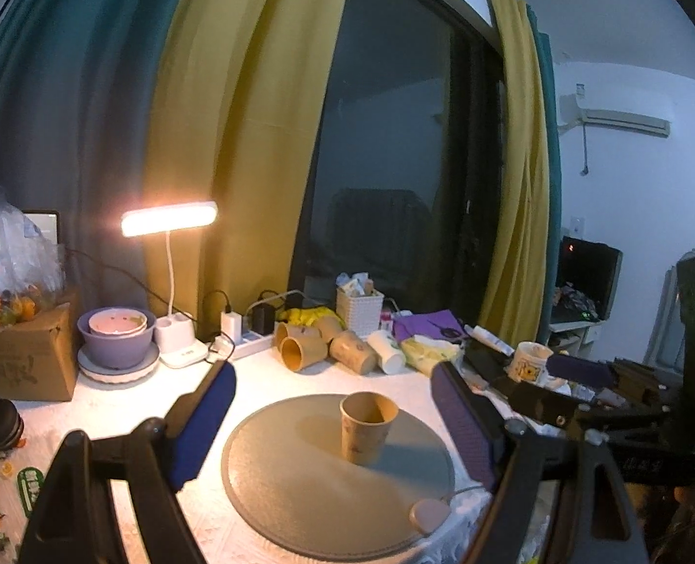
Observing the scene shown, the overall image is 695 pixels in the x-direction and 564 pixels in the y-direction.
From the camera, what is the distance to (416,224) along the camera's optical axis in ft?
4.067

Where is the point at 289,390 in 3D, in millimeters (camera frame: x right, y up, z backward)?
(-103, -196, -504)

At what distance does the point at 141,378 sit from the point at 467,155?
1425 millimetres

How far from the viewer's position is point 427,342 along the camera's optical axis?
61.6 centimetres

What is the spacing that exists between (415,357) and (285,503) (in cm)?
42.5

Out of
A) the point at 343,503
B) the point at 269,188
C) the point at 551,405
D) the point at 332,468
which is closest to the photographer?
the point at 551,405

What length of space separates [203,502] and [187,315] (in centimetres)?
40.5

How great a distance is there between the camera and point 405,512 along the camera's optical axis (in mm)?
263

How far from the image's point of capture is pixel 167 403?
15.05 inches

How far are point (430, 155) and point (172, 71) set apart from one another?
1113 mm

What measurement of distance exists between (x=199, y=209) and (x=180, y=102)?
0.735 feet

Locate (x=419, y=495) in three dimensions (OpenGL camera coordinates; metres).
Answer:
(0.093, -0.261, -0.289)

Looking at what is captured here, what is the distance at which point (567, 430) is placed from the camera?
0.337 ft

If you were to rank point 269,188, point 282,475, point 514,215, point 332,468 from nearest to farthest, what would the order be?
1. point 282,475
2. point 332,468
3. point 269,188
4. point 514,215

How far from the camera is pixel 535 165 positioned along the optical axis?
1.116 m

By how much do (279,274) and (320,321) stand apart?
14.7cm

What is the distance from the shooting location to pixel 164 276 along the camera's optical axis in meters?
0.508

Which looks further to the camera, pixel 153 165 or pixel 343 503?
pixel 153 165

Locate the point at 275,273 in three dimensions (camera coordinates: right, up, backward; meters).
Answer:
(-0.170, 0.020, -0.688)

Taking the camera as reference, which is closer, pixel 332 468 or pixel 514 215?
pixel 332 468

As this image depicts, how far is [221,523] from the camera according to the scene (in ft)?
0.696

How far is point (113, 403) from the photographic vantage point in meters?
0.331
